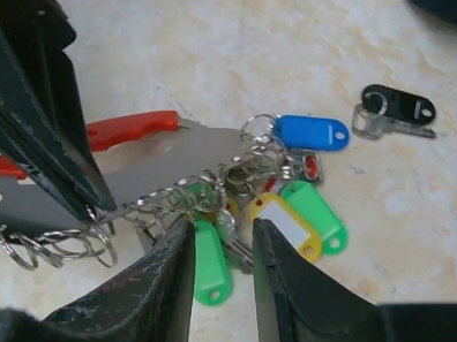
Q1. For the blue tag at pixel (300, 133) and the black-tagged key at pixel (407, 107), which is closer to the gripper's fingertips?
A1. the blue tag

Q2. Is the yellow tag at pixel (269, 207) currently positioned right of the claw? Answer yes or no.
A2. yes

Q3. left or right: which way must the glossy green tag at pixel (300, 194) shift to be centred horizontally in the frame?
A3. left

Q4. On the screen, to get to the blue tag at pixel (300, 133), which vertical direction does the yellow tag at pixel (269, 207) need to take?
A4. up

